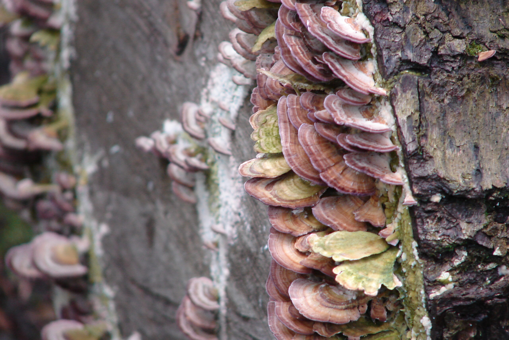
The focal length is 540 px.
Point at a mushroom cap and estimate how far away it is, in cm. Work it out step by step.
Pixel: (294, 147)
Endpoints: (277, 103), (314, 183)
Size in the image = sqrt((314 - 277)^2 + (183 - 103)^2) = 88 px
Actual size: about 3.6 cm
Distance = focal length * actual size / size in the image = 540 * 3.6 / 88 = 22.1 cm
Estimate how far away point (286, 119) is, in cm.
22.5
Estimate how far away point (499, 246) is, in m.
0.221
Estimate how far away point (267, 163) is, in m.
0.231
